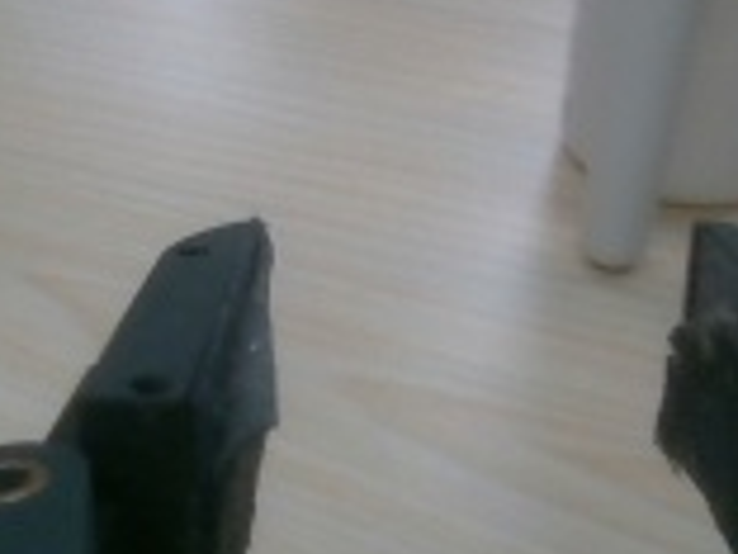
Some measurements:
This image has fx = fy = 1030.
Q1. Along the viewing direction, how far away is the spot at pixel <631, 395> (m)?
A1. approx. 0.227 m

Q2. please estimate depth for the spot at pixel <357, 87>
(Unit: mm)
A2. approx. 349 mm

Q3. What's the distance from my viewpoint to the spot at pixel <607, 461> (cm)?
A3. approx. 21.2 cm

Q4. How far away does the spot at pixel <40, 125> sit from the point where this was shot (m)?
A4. approx. 0.319 m

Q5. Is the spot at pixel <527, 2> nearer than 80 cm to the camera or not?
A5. yes

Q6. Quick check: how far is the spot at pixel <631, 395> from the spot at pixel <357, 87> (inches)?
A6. approx. 6.5 in

